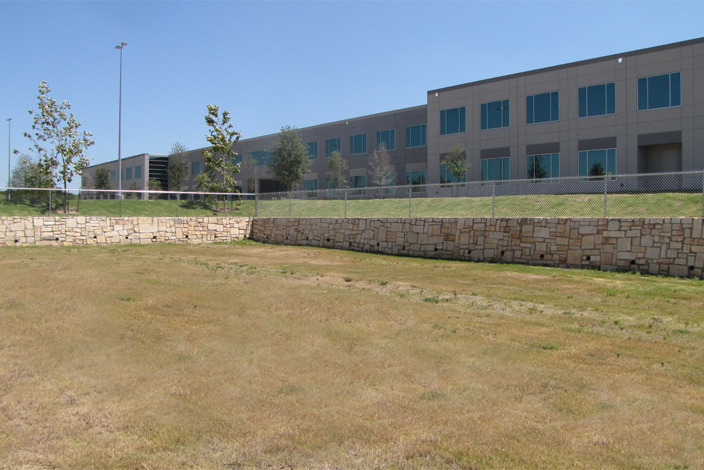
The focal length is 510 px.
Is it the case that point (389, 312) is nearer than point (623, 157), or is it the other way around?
point (389, 312)

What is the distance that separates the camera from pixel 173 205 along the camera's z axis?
25.4 metres

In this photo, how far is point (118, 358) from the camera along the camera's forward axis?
5660 millimetres

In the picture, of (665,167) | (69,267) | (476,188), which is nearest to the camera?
(69,267)

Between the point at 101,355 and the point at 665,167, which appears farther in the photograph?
the point at 665,167

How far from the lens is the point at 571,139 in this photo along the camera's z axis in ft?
109

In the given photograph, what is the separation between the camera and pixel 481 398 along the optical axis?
4.73 meters

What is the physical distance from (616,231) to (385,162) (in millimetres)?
31795

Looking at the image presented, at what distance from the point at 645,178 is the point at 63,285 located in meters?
28.5

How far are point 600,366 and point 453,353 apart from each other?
1.60m

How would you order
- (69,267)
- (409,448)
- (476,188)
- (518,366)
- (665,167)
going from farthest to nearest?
(665,167) > (476,188) > (69,267) > (518,366) > (409,448)

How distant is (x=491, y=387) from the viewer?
4.99m

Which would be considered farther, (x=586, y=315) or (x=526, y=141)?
(x=526, y=141)

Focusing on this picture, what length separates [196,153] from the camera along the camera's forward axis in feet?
226

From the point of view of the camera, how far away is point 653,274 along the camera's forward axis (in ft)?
42.9

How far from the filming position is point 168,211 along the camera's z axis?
24.9 meters

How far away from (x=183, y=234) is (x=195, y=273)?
12.8 meters

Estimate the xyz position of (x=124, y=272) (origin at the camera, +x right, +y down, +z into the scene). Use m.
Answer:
(-5.44, 0.89, 12.08)

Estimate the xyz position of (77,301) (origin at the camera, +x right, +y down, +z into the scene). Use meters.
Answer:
(-4.35, 1.06, 8.02)

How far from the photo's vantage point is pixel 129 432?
4.00 meters

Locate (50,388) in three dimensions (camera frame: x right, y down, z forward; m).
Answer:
(-2.85, 1.45, 4.79)

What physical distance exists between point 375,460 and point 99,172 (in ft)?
250

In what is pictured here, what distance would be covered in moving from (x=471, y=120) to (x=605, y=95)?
9.29m
